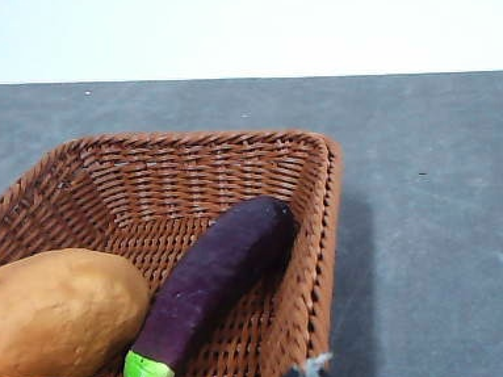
Operator: Relative to the brown wicker basket at (135,195), is steering to the left a move toward or away from it?
Robot: toward
Operator: From the camera's view, the space between the potato at (50,314) and the eggplant at (248,241) lies on which side of the eggplant at (248,241), left or right?
Robot: left
Operator: If the photo were rotated 90 degrees counterclockwise, would the potato at (50,314) appear below or above the eggplant at (248,241)?
Robot: below
